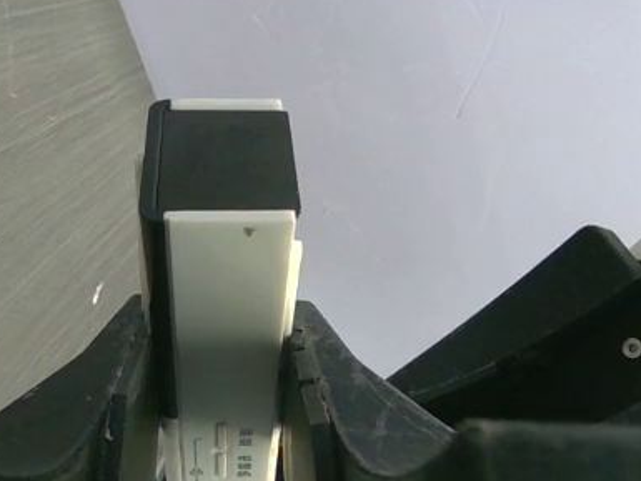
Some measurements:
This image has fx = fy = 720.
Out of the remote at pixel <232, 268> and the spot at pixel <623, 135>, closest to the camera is the remote at pixel <232, 268>.
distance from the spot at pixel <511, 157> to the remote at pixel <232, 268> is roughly 0.742 meters
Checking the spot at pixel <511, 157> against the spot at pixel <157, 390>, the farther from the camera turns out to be the spot at pixel <511, 157>.
